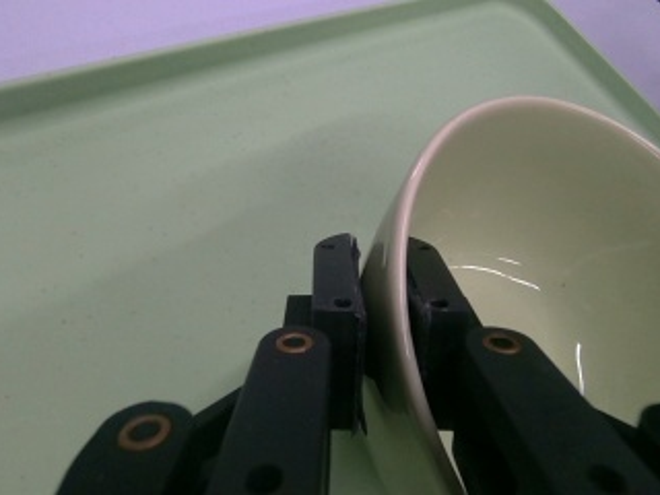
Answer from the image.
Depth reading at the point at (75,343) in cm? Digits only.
11.1
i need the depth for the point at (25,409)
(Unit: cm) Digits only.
10.2
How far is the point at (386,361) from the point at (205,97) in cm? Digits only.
12.4
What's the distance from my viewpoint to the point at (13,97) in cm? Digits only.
12.6
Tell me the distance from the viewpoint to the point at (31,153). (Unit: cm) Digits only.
12.9
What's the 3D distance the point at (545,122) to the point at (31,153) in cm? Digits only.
13.9
